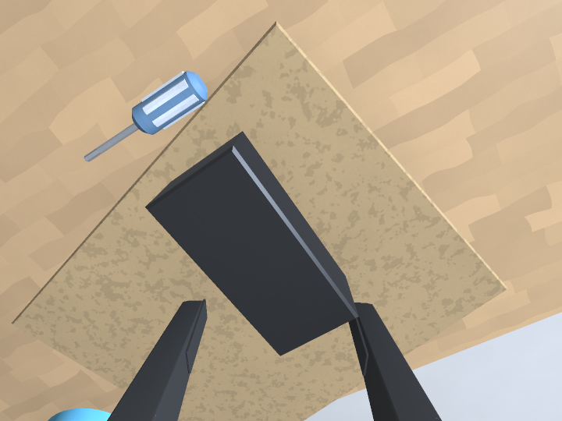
Comparing the block @ (255,245) and the box @ (337,202), the more distant object is the box.
The camera's distance to the screwdriver @ (161,108) comes out to 170 mm.
The camera's distance to the spot at (515,306) comes out to 242 mm.
Measured point to point, the block @ (255,245) and the box @ (337,202) are 36 mm apart.
The spot at (327,187) appears at a camera distance of 110 mm.
The estimated distance from the screwdriver @ (161,108) to the spot at (154,223) is 82 mm.
